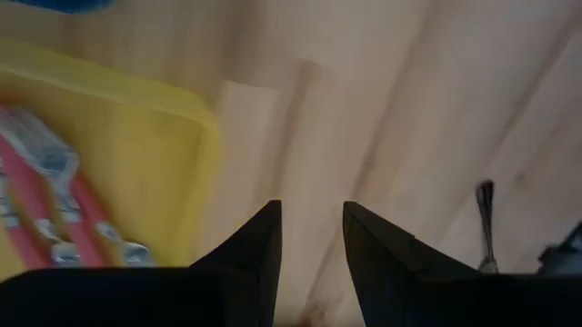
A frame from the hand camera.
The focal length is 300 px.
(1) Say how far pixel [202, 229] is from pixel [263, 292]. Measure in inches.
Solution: They're about 8.6in apart.
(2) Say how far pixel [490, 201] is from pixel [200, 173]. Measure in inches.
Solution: They're about 12.3in apart.
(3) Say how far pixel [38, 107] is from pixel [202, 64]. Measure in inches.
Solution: They're about 4.4in apart.
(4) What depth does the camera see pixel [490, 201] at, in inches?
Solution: Pixel [490, 201] sits about 12.9in away.
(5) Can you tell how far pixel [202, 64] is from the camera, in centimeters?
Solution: I'd say 20.1cm.
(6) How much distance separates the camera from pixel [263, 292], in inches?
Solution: I'd estimate 2.5in.
